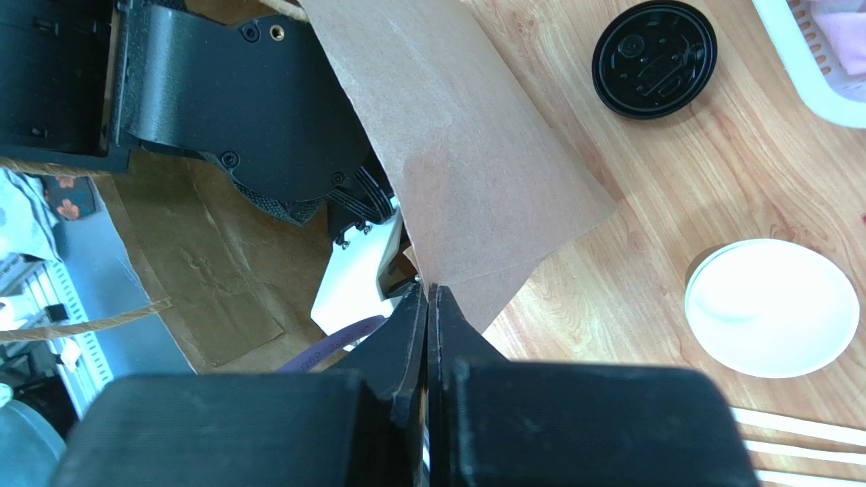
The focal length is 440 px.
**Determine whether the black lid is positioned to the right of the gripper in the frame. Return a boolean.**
true

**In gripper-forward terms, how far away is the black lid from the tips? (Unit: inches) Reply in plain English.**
10.4 inches ahead.

